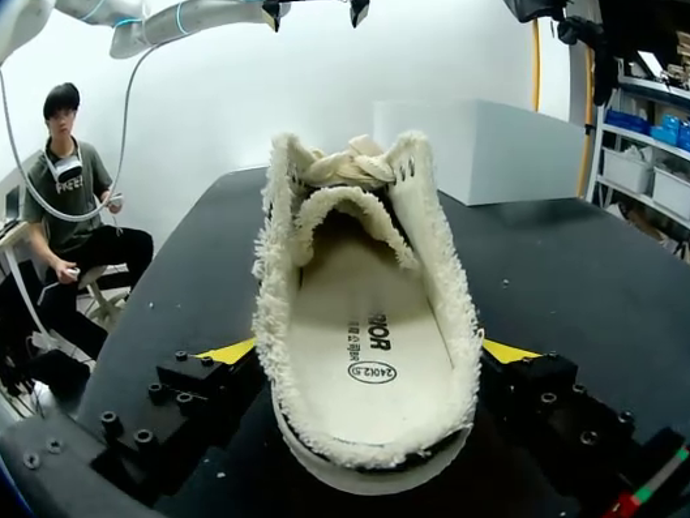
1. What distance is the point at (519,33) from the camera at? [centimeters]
105.6 centimeters
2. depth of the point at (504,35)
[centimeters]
108.8 centimeters
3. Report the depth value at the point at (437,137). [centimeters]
36.4 centimeters
